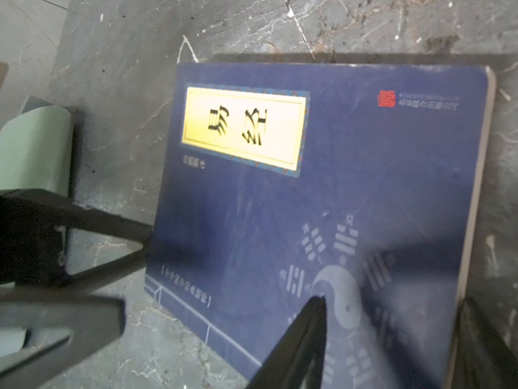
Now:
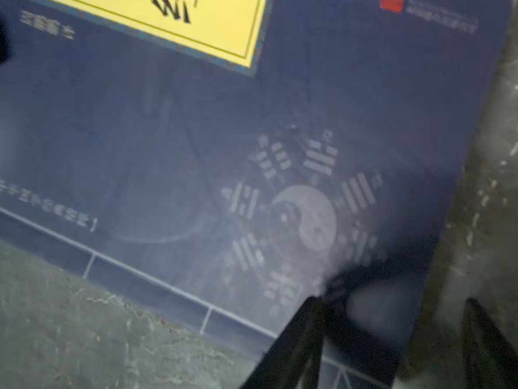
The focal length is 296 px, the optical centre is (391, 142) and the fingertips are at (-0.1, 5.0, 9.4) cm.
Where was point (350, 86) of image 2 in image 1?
[364, 178]
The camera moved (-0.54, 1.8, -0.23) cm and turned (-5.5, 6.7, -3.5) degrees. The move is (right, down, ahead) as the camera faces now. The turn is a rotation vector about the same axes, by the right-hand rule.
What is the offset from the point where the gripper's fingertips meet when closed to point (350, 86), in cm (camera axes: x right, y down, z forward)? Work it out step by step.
In image 1: (364, 178)
Lens distortion: small, but non-square pixels can throw off triangulation
Depth by eye: about 9.7 cm
Right of the camera = (x - centre x) * depth / focal length = (350 - 391) * 9.7 / 296 = -1.3 cm
Down from the camera = (y - centre y) * depth / focal length = (86 - 142) * 9.7 / 296 = -1.8 cm
Offset = (right, down, depth) - fingertips = (-1.3, -1.8, 9.7) - (-0.1, 5.0, 9.4) = (-1.2, -6.8, 0.3) cm
Would the fingertips close on that exact spot? no
